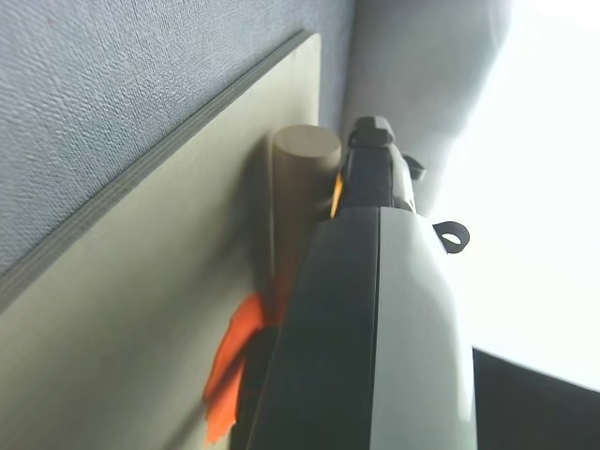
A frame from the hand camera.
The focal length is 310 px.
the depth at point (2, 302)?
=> ~4.9 centimetres
